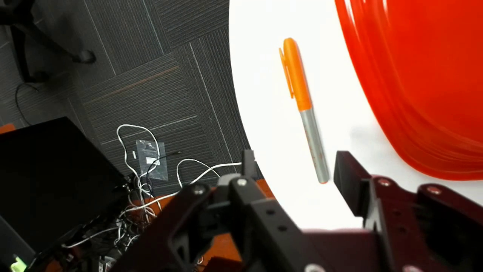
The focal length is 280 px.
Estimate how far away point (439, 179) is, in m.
0.236
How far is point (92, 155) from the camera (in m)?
1.394
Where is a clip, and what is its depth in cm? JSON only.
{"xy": [286, 74], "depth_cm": 25.6}
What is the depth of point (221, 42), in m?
1.011
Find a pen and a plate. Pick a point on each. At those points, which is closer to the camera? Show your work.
Pen: at (305, 107), depth: about 25.7 cm
Plate: at (445, 75), depth: about 20.5 cm
Compare the depths: 20.5 < 25.7
Closer to the camera: plate
